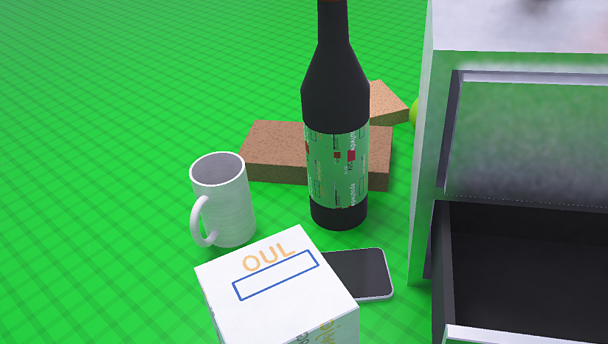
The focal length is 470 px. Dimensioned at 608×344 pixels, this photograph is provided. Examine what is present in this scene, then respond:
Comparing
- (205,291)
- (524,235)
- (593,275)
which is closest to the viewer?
(205,291)

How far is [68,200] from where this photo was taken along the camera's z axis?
2.232 feet

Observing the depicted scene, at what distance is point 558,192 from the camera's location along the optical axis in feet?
1.277

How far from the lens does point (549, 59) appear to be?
334 mm

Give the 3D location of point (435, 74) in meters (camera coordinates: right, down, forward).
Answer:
(0.101, -0.075, 0.357)

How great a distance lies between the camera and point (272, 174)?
0.667 metres

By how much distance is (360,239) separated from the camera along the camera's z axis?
0.582 metres

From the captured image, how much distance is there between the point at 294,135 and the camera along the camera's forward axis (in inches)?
27.81

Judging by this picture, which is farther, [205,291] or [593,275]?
[593,275]

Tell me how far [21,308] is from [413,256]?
0.449m

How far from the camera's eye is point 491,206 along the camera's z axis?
52.0 centimetres

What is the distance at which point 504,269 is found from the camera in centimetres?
50.9

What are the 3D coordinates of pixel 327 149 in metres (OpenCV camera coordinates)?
(0.026, -0.025, 0.515)

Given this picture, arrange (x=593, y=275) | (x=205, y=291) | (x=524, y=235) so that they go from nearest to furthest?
(x=205, y=291)
(x=593, y=275)
(x=524, y=235)

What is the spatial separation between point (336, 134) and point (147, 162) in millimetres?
373

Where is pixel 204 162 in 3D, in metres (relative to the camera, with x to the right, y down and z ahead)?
(-0.123, -0.012, 0.570)

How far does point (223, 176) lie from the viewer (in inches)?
23.38

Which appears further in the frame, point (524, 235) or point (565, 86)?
point (524, 235)

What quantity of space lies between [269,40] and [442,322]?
2.757 ft

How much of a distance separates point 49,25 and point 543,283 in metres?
1.316

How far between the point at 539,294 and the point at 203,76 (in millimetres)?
731

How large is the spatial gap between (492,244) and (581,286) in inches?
3.72

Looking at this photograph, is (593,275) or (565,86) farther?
(593,275)
